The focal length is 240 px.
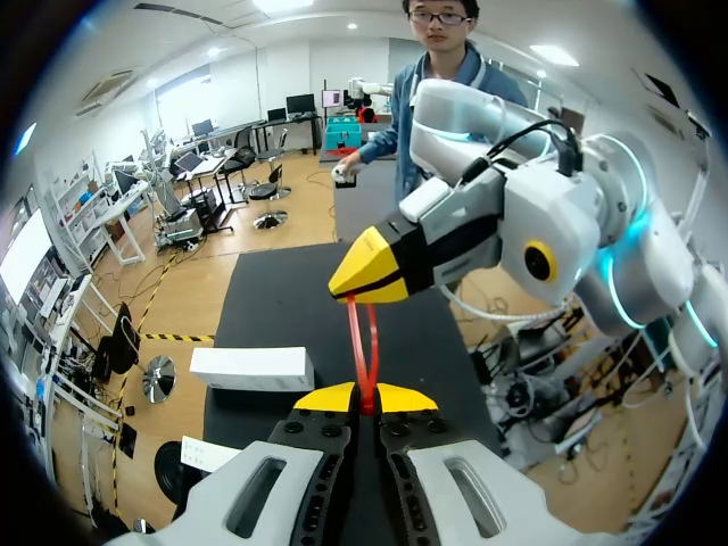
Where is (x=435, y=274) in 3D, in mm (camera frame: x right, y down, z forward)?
(45, -5, 164)

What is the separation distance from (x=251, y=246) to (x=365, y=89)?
5.634 feet

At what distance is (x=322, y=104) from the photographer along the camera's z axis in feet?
11.202

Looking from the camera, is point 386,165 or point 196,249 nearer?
point 386,165

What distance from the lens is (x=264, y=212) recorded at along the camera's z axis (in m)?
2.548

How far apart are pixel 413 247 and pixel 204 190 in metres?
3.194

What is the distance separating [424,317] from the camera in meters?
0.659

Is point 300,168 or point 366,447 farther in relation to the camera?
point 300,168

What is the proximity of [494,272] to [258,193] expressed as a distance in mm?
2327

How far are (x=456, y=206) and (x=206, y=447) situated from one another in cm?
52.9

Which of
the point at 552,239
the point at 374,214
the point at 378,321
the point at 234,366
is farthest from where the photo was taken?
the point at 374,214

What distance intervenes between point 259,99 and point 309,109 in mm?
1306

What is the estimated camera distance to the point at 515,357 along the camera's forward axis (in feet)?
3.416

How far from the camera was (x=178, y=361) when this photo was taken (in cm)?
124.2

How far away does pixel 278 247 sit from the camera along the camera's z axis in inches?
83.39

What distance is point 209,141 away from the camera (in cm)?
359.5

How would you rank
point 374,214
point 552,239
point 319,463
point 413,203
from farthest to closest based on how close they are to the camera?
point 374,214 → point 413,203 → point 552,239 → point 319,463

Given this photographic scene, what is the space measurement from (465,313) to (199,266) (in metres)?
2.362

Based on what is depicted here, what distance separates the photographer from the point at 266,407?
0.465 meters

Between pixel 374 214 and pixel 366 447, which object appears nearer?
pixel 366 447

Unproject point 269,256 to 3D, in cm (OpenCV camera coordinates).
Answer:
(-36.6, -9.1, 82.2)

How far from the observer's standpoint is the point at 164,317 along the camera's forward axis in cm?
146.3

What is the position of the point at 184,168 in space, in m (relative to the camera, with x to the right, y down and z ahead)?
(-1.755, -1.070, 1.598)
